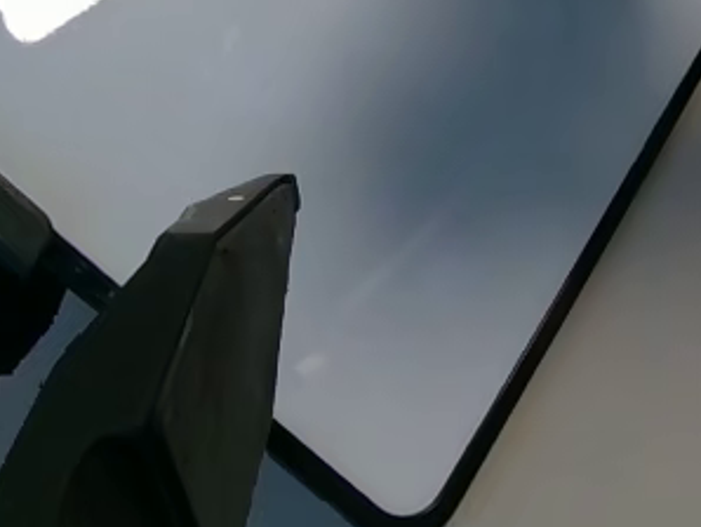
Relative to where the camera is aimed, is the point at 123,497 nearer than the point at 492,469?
Yes

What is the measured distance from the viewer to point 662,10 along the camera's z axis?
26.7 centimetres

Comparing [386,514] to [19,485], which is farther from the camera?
[386,514]

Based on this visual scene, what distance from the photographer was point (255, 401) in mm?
108

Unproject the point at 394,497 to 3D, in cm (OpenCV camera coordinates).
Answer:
(1.0, 4.8, 19.9)

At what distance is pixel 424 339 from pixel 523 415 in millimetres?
29

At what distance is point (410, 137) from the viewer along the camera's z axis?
222 mm

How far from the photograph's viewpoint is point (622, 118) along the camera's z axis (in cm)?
24.9

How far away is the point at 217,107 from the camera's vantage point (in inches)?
8.07

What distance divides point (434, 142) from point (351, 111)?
0.072 feet

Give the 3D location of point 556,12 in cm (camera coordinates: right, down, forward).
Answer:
(5.7, -7.0, 24.9)

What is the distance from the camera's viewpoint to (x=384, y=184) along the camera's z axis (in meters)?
0.216

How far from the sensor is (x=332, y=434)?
0.198 metres

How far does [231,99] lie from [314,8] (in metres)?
0.033

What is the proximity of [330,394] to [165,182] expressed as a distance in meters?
0.055

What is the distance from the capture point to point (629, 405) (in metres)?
0.209

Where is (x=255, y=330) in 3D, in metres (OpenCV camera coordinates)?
(-0.010, 0.007, 0.110)

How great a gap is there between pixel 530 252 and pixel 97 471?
159mm

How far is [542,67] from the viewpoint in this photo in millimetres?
243

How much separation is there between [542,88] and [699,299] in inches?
2.70

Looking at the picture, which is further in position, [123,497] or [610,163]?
[610,163]
